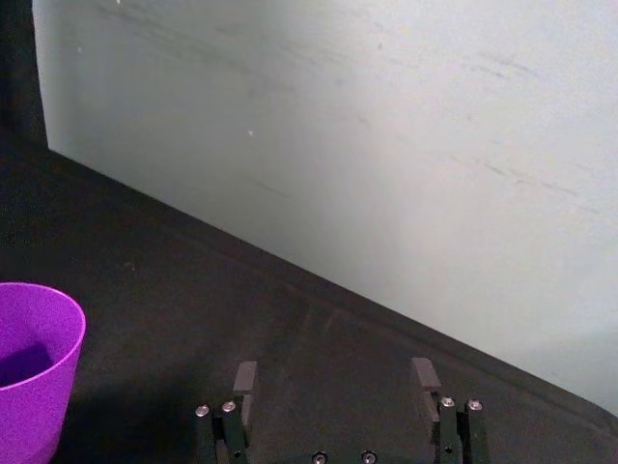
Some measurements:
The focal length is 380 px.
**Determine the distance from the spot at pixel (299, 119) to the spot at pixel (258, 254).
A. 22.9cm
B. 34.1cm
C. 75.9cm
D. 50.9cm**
B

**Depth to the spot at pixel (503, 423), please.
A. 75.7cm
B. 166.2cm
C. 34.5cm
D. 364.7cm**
C

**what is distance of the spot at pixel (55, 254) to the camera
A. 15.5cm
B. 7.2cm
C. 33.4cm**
C

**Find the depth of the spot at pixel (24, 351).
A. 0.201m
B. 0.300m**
A

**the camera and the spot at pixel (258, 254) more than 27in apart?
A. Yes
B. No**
B

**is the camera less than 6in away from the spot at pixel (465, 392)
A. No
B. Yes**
A

